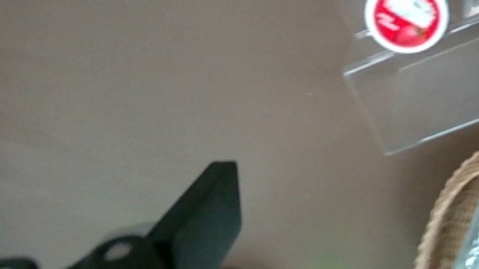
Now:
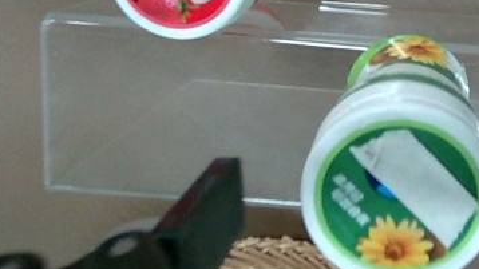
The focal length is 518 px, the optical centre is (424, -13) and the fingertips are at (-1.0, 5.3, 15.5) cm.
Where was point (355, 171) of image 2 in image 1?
out of view
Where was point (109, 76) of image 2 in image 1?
[390, 86]
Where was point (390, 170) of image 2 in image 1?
out of view
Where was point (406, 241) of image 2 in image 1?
out of view
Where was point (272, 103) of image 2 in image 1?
out of view
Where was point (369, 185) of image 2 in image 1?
out of view
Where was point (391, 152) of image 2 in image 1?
out of view
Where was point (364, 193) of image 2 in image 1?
out of view
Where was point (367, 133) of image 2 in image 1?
out of view
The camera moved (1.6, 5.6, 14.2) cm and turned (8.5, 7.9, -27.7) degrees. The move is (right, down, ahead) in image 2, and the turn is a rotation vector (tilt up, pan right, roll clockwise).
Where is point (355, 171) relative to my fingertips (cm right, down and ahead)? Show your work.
Same point in image 1: out of view, so can't triangulate
Depth: about 13.6 cm
Right of the camera = (x - centre x) * depth / focal length = (355 - 424) * 13.6 / 518 = -1.8 cm
Down from the camera = (y - centre y) * depth / focal length = (171 - (-13)) * 13.6 / 518 = 4.8 cm
From the fingertips = (right, down, depth) - fingertips = (-1.8, 4.8, 13.6) - (-1.0, 5.3, 15.5) = (-0.8, -0.5, -1.9) cm
Would closing now pinch that exact spot? yes
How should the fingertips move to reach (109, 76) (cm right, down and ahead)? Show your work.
Same point in image 1: (390, 86)
Lens distortion: small
Corrected for the turn = (390, 86) rotated by (-8.5, -7.9, 27.7) degrees = (253, 122)
Parallax in x = 253 - 109 = 144 px
Pixels from centre = 253 - 424 = -171 px
Depth = (focal length * move right - pixels from centre * move ahead) / parallax = (518 * 1.6 - (-171) * 14.2) / 144 = (828.8 - (-2428.2)) / 144 = 3257 / 144 = 22.6 cm
Right of the camera: about -14.0 cm
Down from the camera: about 4.0 cm
From the fingertips = (right, down, depth) - fingertips = (-14.0, 4.0, 22.6) - (-1.0, 5.3, 15.5) = (-13.0, -1.3, 7.1) cm
Would closing now pinch that exact spot? no
